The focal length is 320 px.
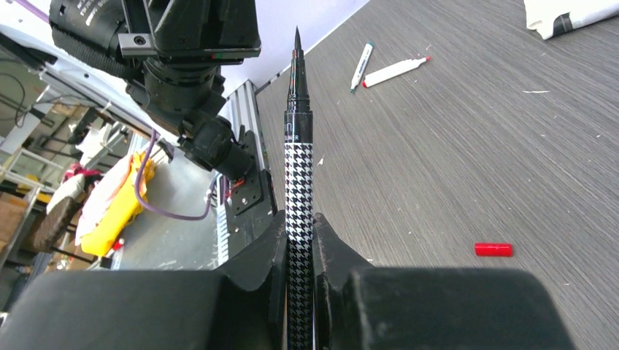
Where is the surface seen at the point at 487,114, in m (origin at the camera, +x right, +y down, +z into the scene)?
(0.218, -0.078, 0.377)

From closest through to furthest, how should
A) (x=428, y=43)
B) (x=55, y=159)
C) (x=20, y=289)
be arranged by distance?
(x=428, y=43) < (x=20, y=289) < (x=55, y=159)

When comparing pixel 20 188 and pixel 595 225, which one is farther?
pixel 20 188

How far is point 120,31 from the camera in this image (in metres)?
0.238

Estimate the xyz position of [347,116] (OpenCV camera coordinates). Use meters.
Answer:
(0.070, -0.104, 0.527)

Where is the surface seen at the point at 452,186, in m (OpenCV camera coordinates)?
(0.168, 0.008, 0.361)

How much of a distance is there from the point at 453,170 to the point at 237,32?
29.7cm

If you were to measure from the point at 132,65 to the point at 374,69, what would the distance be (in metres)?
0.397

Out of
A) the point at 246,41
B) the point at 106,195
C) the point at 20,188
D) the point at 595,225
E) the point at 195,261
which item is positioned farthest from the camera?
the point at 20,188

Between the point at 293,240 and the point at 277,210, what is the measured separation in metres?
0.433

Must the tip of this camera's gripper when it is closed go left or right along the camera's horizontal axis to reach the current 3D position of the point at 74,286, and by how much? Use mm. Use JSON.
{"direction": "left", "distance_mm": 21}

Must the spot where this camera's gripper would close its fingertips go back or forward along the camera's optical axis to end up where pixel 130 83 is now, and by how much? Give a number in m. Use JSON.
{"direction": "forward", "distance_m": 0.142}

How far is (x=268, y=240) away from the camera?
102 millimetres

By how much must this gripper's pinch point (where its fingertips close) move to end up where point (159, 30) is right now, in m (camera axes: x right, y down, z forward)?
(-0.070, -0.092, 0.006)

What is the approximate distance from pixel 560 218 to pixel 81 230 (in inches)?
40.10

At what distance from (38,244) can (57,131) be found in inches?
112.41

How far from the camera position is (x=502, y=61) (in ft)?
1.310

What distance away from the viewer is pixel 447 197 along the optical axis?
0.358 m

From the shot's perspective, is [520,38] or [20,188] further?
[20,188]

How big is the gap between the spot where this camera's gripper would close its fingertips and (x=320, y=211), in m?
0.317

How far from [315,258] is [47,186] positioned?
4977 millimetres

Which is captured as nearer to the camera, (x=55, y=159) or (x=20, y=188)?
(x=20, y=188)

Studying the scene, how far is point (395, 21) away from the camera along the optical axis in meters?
0.574

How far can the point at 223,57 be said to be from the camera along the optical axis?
19.1 cm

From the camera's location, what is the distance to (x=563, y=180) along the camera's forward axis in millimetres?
298

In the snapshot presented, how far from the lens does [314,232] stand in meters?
0.111

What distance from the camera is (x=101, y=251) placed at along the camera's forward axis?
2.589 ft
